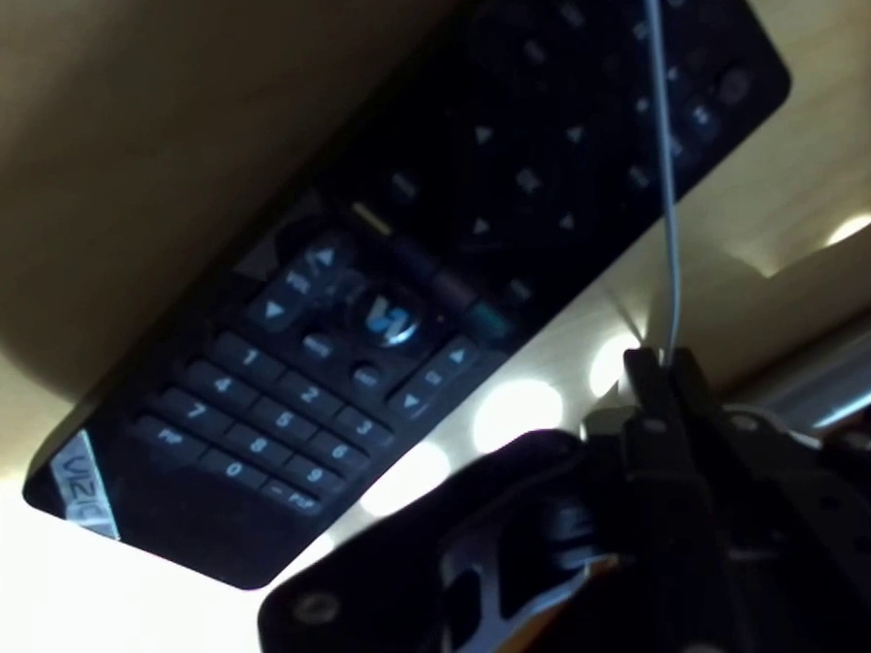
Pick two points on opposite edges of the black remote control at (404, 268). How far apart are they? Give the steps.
Physical size ~ 14.2 cm
Opposite edges: (129, 544), (646, 26)
Size in pixels = sqrt((646 - 129)**2 + (544 - 26)**2) = 732 px
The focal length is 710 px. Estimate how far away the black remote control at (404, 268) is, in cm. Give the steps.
Distance from the camera = focal length * physical size / size in pixels = 710 * 14.2 / 732 = 13.8 cm
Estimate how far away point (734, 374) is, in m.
0.209
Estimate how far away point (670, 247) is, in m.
0.179
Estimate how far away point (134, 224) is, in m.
0.141
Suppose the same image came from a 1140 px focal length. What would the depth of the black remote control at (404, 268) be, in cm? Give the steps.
Distance from the camera = focal length * physical size / size in pixels = 1140 * 14.2 / 732 = 22.1 cm
